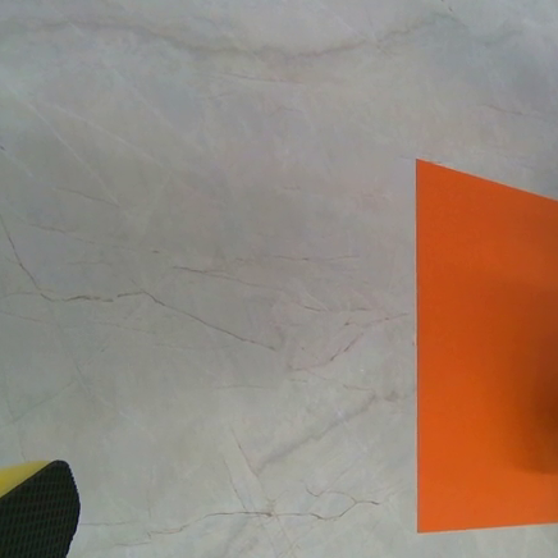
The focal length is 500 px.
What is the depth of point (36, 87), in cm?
19.8
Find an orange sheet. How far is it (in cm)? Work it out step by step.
Position in the image: (536, 367)
Edges: (536, 195), (538, 522)
Size in the image = √((538 - 536)² + (522 - 195)²) = 327 px
Real size ≈ 18.9 cm
Distance = focal length × real size / size in the image = 500 × 18.9 / 327 = 28.9 cm
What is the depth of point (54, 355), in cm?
18.3
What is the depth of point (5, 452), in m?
0.171
